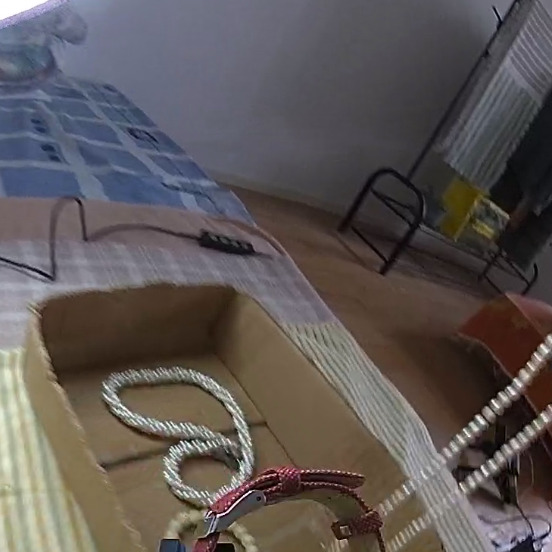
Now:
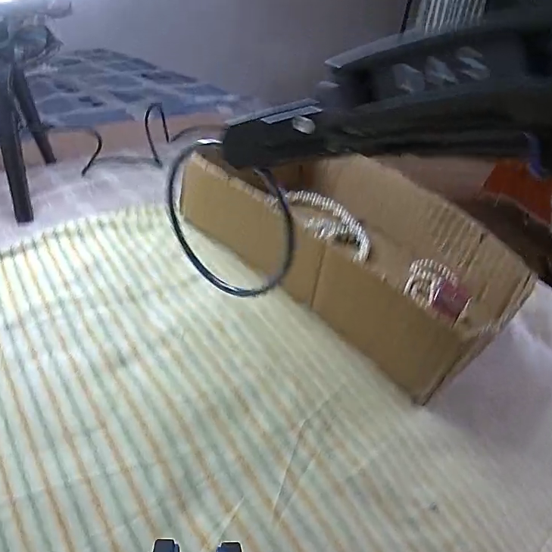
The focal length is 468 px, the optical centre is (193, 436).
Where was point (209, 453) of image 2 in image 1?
out of view
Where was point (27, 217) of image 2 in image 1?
out of view
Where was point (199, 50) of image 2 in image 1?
[213, 114]
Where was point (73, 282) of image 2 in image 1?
out of view
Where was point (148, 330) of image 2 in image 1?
out of view
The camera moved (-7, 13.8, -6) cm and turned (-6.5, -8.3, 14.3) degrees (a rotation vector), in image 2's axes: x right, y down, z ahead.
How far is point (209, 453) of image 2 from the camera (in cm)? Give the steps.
In image 1: out of view, so can't triangulate
Depth ~ 23.5 cm
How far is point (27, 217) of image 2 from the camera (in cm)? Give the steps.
In image 1: out of view, so can't triangulate
Depth ~ 36.1 cm
